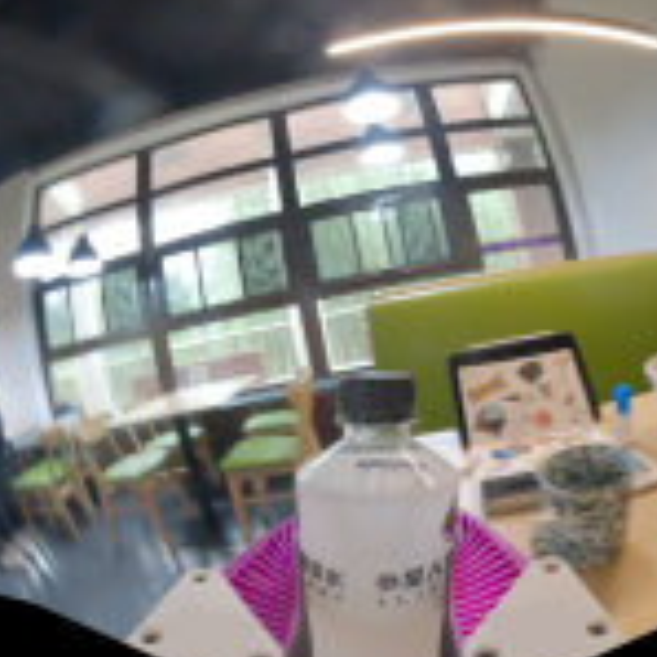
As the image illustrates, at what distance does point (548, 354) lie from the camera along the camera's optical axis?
0.58 m

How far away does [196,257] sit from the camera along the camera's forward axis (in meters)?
3.03

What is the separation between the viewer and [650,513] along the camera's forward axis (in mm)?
243

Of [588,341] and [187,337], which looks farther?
[187,337]

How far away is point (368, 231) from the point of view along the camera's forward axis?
10.010 ft

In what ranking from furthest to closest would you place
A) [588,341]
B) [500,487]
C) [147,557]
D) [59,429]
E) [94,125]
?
[94,125] > [59,429] > [147,557] > [588,341] > [500,487]

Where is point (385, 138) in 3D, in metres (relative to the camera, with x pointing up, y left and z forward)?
(1.265, -0.340, 2.316)

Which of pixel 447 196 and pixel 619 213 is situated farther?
pixel 447 196

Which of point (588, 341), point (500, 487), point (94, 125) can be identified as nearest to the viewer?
point (500, 487)

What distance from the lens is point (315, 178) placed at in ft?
10.05

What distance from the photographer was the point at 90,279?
116.25 inches

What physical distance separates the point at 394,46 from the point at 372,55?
212mm

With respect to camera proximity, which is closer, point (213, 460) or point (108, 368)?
point (213, 460)

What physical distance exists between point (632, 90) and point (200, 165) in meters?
3.32

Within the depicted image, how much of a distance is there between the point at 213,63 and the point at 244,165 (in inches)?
39.54

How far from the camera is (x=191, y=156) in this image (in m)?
3.04

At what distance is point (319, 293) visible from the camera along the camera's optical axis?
3.04m

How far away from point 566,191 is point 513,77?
1.40m

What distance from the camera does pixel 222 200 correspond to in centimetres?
304.7

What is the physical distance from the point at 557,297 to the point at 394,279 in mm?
2029

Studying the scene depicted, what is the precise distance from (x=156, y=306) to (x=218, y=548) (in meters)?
2.03

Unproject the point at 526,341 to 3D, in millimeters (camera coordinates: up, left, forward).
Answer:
(-18, -337, 598)

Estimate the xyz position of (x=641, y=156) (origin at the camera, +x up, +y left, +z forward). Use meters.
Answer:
(1.155, -1.871, 1.593)
